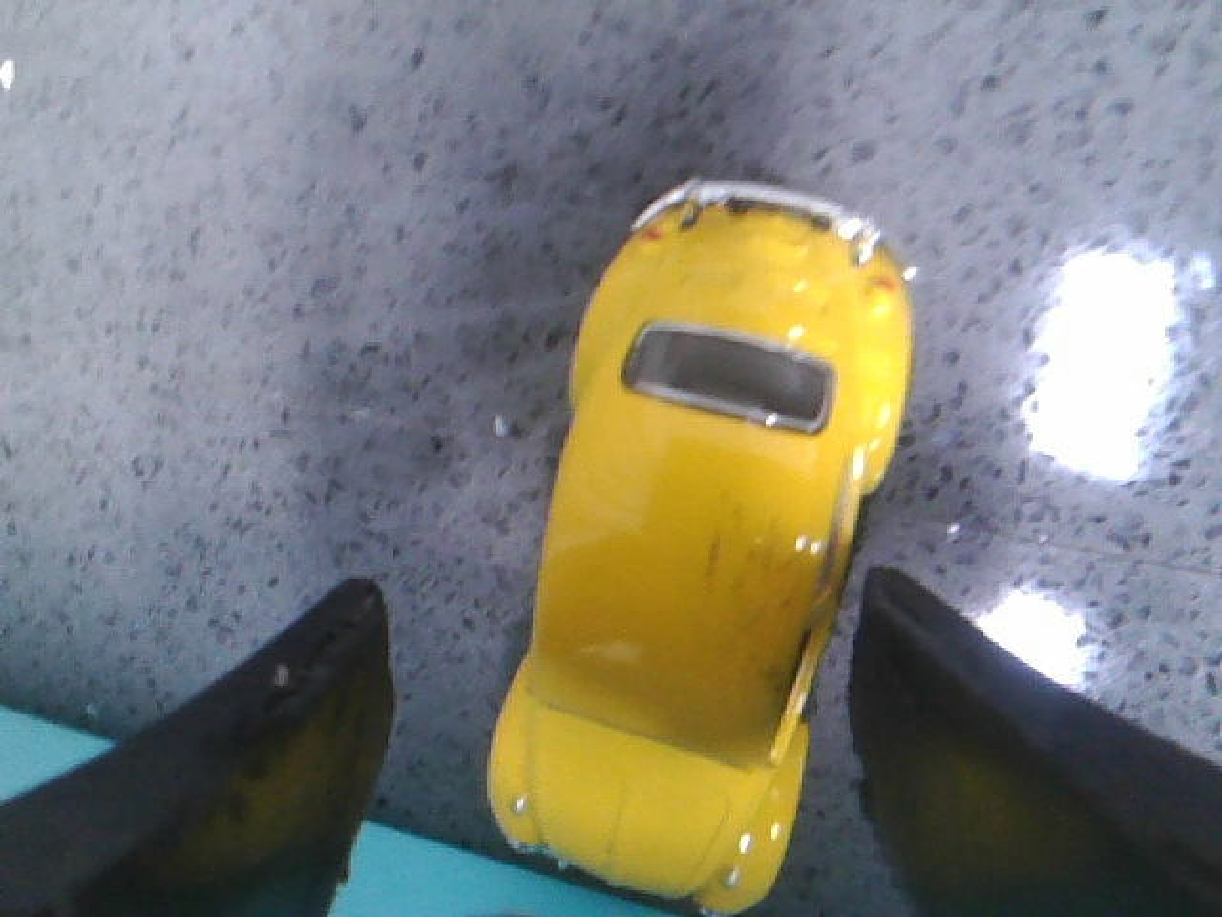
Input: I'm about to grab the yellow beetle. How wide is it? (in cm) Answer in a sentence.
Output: I'd put it at 3.6 cm.
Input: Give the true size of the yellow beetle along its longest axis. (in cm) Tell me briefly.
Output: Roughly 9.7 cm.
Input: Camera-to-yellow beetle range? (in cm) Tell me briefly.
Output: Close to 10.8 cm.
